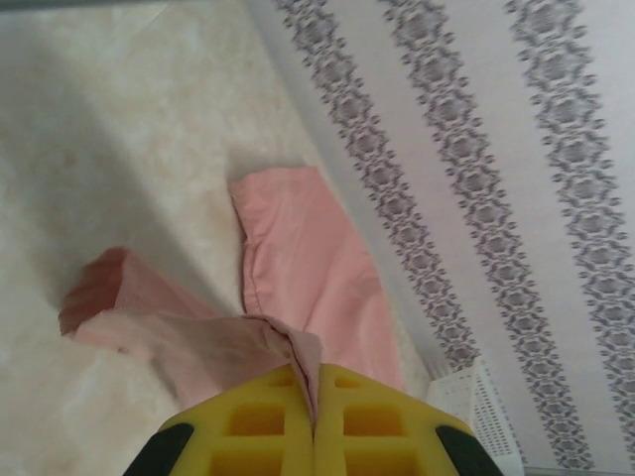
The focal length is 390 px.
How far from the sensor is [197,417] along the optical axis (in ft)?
0.22

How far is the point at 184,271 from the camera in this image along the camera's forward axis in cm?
36.1

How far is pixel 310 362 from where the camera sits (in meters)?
0.08

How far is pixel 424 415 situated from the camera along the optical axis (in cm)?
6.7

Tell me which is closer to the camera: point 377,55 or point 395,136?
point 377,55

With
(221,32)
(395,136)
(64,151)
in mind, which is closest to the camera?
(64,151)

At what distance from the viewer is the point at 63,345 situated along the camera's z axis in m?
0.26

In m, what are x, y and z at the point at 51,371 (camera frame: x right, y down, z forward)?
(-0.171, 0.086, 0.254)

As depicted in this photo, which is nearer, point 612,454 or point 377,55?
point 377,55

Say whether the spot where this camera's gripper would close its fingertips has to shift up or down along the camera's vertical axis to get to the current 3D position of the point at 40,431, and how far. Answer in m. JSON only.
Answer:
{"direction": "down", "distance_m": 0.085}

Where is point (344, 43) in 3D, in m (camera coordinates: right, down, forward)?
(0.048, -0.281, 0.550)

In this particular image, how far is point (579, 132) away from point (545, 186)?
0.09 metres

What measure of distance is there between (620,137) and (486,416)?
23.45 inches

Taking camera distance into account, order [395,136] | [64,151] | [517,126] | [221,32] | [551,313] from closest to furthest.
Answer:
1. [64,151]
2. [221,32]
3. [517,126]
4. [395,136]
5. [551,313]

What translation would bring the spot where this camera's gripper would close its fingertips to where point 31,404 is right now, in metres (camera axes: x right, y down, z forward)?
(-0.175, 0.067, 0.147)

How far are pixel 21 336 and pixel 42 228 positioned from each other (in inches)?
2.90

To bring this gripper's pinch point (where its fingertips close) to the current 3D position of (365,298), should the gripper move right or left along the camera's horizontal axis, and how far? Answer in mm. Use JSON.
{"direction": "right", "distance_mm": 79}

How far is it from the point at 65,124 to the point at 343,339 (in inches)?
15.36

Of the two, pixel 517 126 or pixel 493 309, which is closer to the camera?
pixel 517 126

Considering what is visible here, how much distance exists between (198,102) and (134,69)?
0.252 feet

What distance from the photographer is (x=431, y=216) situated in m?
0.65

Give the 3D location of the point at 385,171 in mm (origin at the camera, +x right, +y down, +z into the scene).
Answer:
(121, -114, 636)

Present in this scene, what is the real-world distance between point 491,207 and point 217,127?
1.413ft

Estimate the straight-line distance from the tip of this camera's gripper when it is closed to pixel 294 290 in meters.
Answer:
0.37

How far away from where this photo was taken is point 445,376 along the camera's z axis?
2.516 feet

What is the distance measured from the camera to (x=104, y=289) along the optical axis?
0.26 meters

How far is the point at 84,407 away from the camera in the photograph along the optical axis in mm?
265
